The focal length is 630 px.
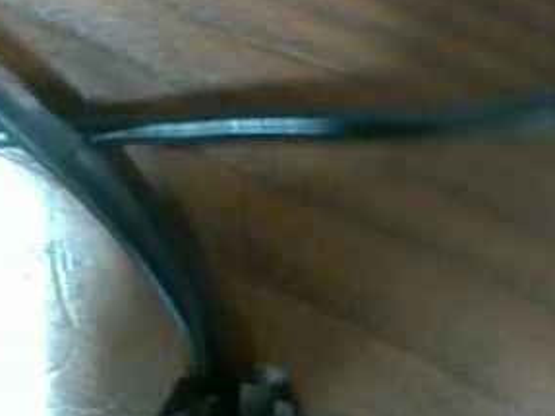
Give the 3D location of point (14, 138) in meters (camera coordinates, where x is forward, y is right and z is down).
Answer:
(0.085, -0.037, -0.010)

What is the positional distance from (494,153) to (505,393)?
38 mm

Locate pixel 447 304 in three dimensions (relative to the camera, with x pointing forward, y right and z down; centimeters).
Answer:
(9.7, 2.5, 1.5)

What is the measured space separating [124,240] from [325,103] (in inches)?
1.37

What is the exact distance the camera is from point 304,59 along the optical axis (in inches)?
3.44

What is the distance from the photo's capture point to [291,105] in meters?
0.088

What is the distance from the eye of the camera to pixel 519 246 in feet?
0.317

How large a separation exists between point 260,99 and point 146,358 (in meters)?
0.042

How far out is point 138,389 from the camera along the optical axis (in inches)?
3.74

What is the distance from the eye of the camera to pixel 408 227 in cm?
9.4

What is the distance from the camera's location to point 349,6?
0.284 ft

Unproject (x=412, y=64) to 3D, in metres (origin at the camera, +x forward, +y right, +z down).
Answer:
(0.089, 0.018, -0.020)

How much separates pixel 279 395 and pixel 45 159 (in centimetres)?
4.9

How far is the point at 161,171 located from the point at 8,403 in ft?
0.143

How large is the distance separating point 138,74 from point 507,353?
0.228 ft

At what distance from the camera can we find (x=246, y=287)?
0.093 m

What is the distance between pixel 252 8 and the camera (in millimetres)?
85

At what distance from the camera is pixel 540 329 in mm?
100
